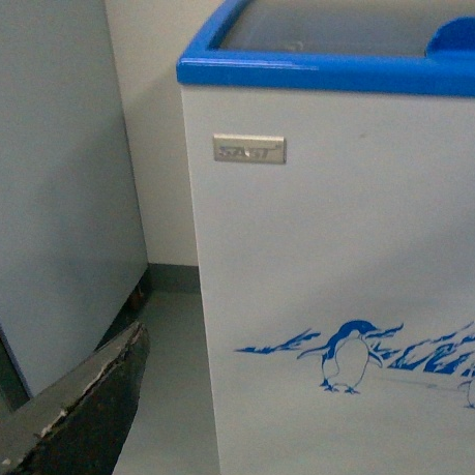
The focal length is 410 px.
| the fridge at (397, 168) left/right of gripper | Right. |
| measured depth of the fridge at (397, 168) | 0.388 m. |
